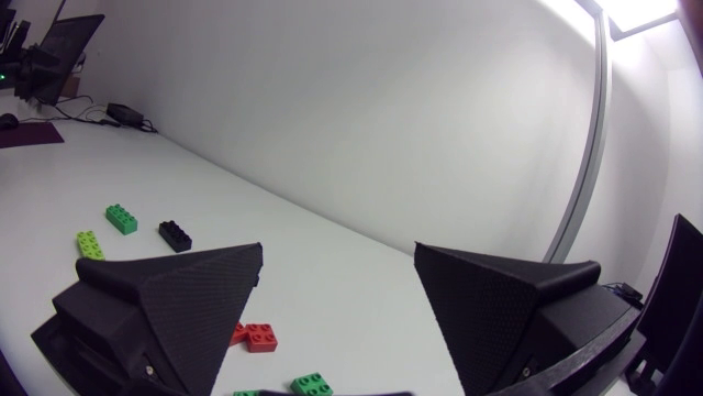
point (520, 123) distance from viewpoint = 26.7 inches.
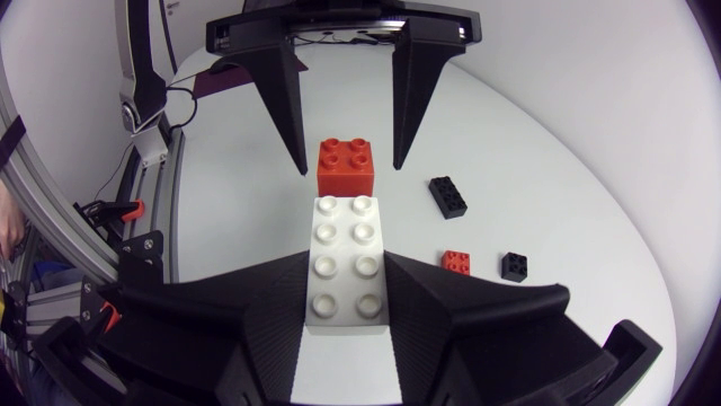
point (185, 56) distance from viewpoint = 82.2 inches.
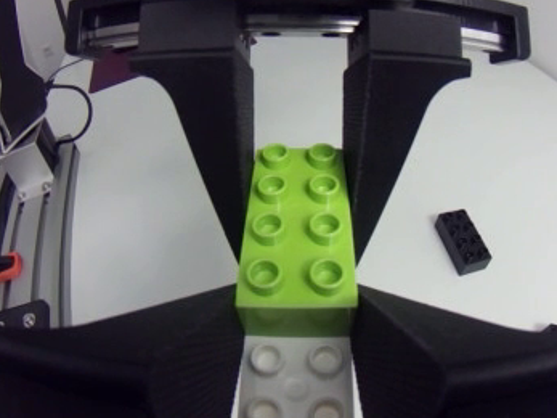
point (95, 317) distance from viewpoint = 12.1 inches.
